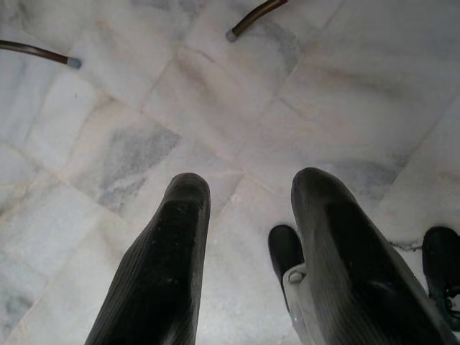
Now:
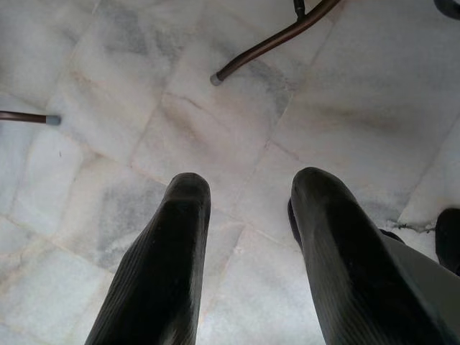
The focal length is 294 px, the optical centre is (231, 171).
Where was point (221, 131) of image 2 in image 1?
[230, 84]
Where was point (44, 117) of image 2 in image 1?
[66, 59]
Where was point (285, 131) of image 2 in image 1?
[292, 89]
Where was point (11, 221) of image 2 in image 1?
[21, 155]
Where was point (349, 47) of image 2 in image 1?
[361, 15]
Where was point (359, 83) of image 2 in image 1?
[367, 49]
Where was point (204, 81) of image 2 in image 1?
[220, 37]
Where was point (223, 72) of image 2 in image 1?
[238, 27]
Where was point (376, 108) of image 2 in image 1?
[382, 74]
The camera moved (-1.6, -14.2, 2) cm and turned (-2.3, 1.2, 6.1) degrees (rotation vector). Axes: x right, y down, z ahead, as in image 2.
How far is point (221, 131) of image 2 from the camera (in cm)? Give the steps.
Same point in image 1: (230, 84)
Lens distortion: small
Corrected for the turn = (230, 84) rotated by (2.3, -1.2, -6.1) degrees = (214, 72)
Parallax in y = 72 − 131 = -59 px
Pixels from centre = 72 − 171 = -99 px
Depth = (focal length × move down − pixels from centre × move ahead) ÷ parallax = (294 × (-14.2) − (-99) × 2) ÷ (-59) = (-4174.8 − (-198)) ÷ (-59) = -3976.8 ÷ (-59) = 67.4 cm
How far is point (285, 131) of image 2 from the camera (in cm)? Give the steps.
Same point in image 1: (292, 89)
Lens distortion: small
Corrected for the turn = (292, 89) rotated by (2.3, -1.2, -6.1) degrees = (277, 71)
Parallax in y = 71 − 131 = -60 px
Pixels from centre = 71 − 171 = -100 px
Depth = (focal length × move down − pixels from centre × move ahead) ÷ parallax = (294 × (-14.2) − (-100) × 2) ÷ (-60) = (-4174.8 − (-200)) ÷ (-60) = -3974.8 ÷ (-60) = 66.2 cm
